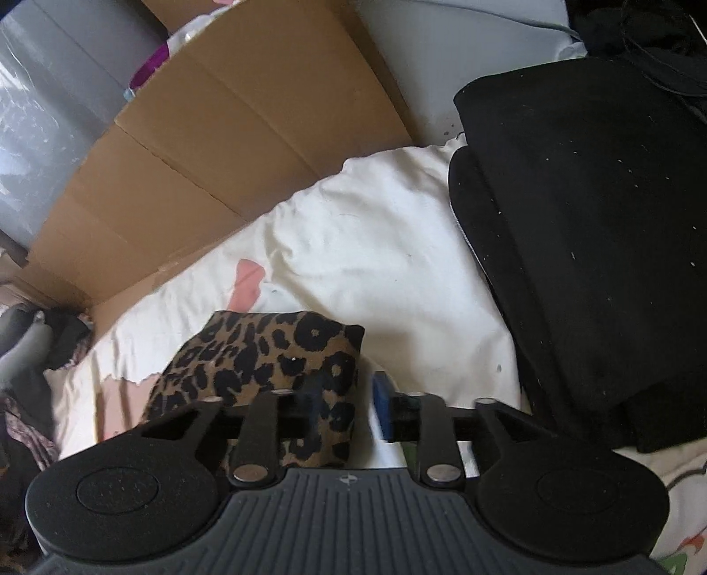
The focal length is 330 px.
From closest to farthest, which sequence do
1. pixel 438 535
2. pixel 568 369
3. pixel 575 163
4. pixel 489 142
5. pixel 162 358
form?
pixel 438 535 < pixel 568 369 < pixel 575 163 < pixel 489 142 < pixel 162 358

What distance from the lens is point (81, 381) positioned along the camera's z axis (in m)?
0.422

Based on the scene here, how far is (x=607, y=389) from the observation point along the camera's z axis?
0.111 m

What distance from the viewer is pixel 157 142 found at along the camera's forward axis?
25.9 centimetres

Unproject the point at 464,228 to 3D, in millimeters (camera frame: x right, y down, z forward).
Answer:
(70, -48, 201)

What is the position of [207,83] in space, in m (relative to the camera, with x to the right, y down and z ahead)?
(-0.125, -0.184, 0.210)

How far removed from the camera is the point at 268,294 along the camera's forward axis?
281 mm

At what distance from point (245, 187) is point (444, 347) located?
0.900 ft

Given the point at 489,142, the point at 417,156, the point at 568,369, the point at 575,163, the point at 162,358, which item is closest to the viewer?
the point at 568,369

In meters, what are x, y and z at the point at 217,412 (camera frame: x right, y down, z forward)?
(-0.038, 0.030, 0.081)

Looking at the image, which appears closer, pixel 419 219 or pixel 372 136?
pixel 419 219

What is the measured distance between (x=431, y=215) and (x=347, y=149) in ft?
0.424

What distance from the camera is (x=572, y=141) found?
17.2 centimetres

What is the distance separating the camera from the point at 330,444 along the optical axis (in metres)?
0.166

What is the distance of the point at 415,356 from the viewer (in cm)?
19.4

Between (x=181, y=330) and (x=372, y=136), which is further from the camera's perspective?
(x=181, y=330)

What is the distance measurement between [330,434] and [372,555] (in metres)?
0.135

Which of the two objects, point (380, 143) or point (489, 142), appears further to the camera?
point (380, 143)

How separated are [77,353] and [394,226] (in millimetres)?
687

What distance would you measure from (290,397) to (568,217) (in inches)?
6.79

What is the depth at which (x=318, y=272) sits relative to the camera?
0.262 meters

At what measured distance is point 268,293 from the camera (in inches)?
11.07

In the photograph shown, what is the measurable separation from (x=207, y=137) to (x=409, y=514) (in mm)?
330
